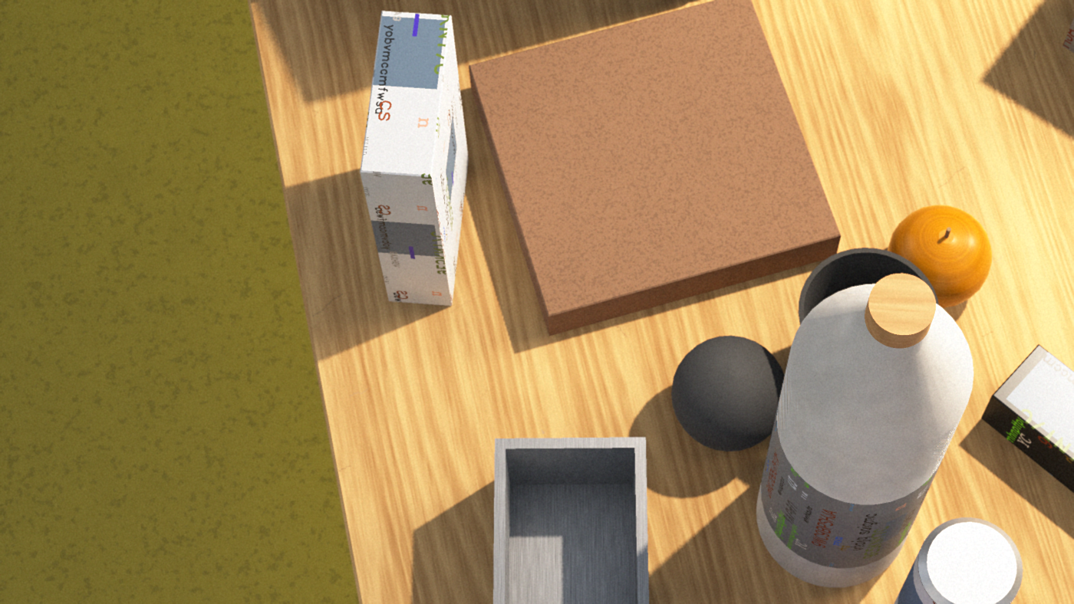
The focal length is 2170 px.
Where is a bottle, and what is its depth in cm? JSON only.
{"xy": [861, 429], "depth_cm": 101.7}
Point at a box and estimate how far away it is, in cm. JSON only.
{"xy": [652, 163], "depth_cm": 131.1}
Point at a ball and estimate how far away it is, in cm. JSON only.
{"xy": [727, 392], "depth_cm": 121.7}
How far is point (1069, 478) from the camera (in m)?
1.245
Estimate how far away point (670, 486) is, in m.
1.264
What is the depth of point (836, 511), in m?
1.113
